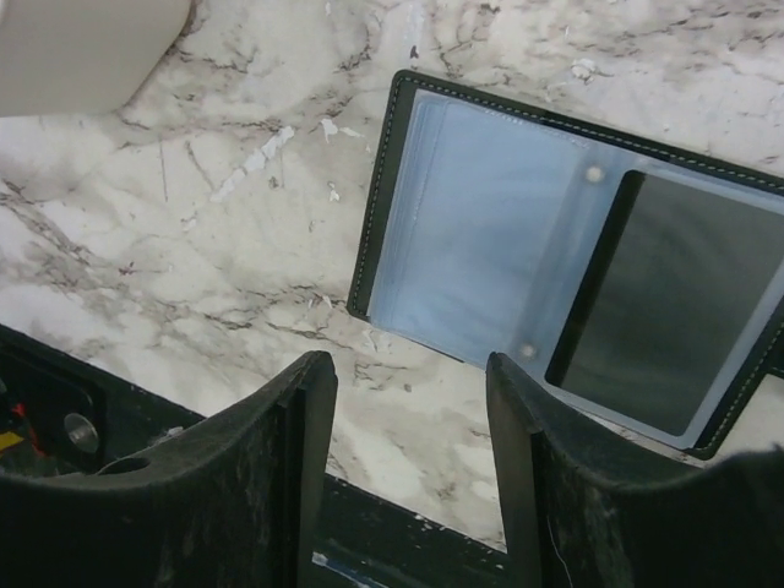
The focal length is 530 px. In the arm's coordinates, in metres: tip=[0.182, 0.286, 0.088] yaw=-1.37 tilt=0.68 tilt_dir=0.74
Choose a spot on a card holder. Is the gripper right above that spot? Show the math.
Card holder: pixel (573, 248)
Where the gripper would land: (479, 299)
Gap right in the picture ≈ 0.034 m
Gap up in the picture ≈ 0.024 m
Picture right, in the arm's axes = (cos(yaw), sin(yaw)) = (cos(-1.37), sin(-1.37)) = (0.199, -0.980)
Picture up, in the arm's axes = (-sin(yaw), cos(yaw)) = (0.980, 0.199)
Move = gap right × picture right + gap up × picture up = 0.034 × (0.199, -0.980) + 0.024 × (0.980, 0.199) = (0.030, -0.029) m
Target = tip + move = (0.182, 0.286) + (0.030, -0.029) = (0.212, 0.257) m
Distance to move = √(0.030² + (-0.029)²) = 0.042 m
Lined up (within 0.02 m)? 0.042 ≥ 0.02, so no
